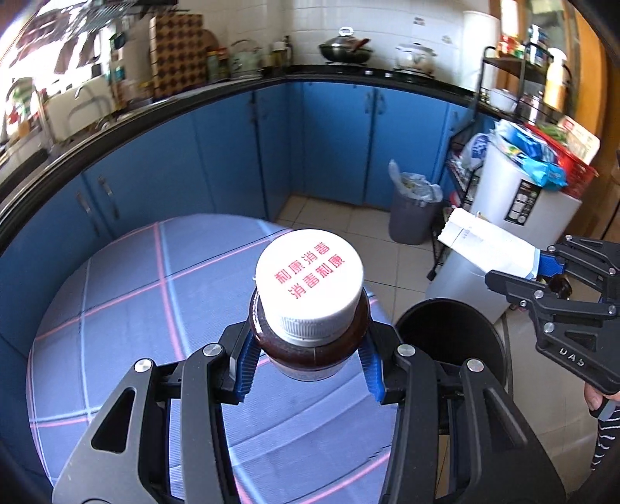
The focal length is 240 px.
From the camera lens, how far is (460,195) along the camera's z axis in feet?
2.515

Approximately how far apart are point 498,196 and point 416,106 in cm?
70.9

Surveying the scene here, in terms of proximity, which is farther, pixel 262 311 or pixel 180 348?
pixel 180 348

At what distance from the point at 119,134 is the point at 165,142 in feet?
0.495

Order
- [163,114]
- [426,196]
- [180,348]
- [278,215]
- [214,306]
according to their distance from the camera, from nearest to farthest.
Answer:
1. [180,348]
2. [214,306]
3. [163,114]
4. [426,196]
5. [278,215]

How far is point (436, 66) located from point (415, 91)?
1.959 feet

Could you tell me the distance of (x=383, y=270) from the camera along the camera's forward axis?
1.100 meters

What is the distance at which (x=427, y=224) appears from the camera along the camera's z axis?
3.660ft

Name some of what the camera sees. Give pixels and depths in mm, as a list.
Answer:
- carton [488, 248]: 134 mm
- brown bottle [310, 310]: 62 mm

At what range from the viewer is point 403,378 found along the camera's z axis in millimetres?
67

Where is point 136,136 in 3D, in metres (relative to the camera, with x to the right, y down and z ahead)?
(-0.403, -0.264, 0.405)

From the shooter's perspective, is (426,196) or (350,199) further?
(350,199)

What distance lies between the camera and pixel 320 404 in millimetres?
189

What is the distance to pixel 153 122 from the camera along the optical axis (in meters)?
0.438

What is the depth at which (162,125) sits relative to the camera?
1.539ft

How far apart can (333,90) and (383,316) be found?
3.755ft

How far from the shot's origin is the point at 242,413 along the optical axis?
18.0 cm

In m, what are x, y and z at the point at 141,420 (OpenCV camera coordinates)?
(-0.046, 0.047, 0.041)
